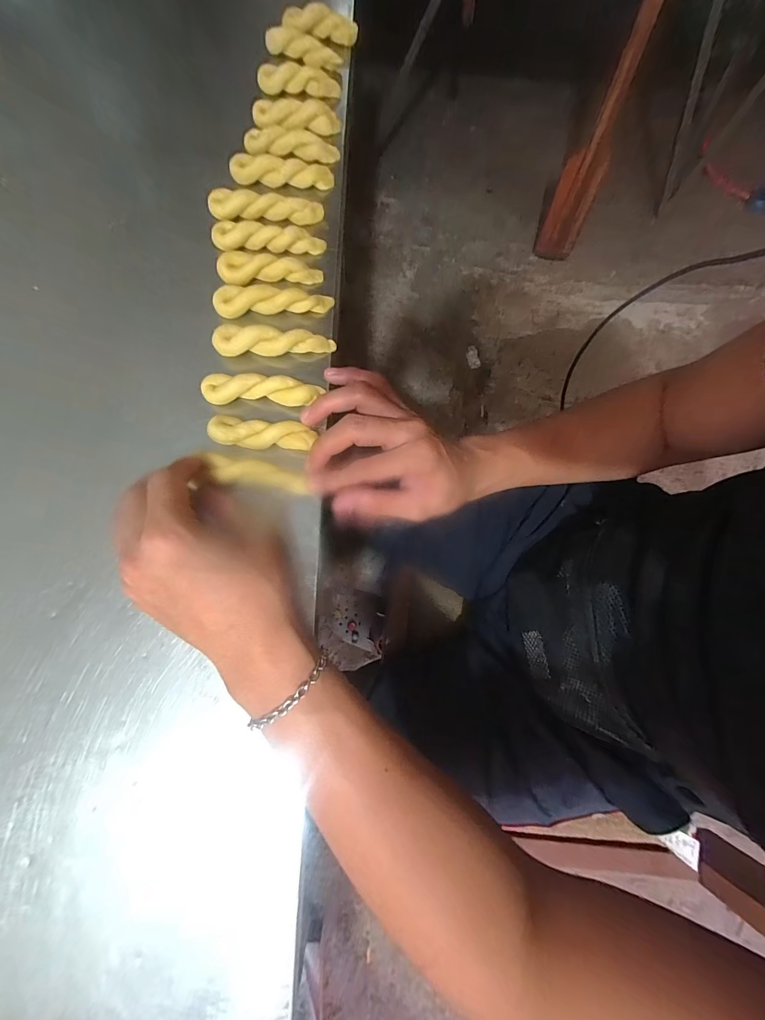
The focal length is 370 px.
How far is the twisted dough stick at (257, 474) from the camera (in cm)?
28.4
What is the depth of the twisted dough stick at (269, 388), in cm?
30.8
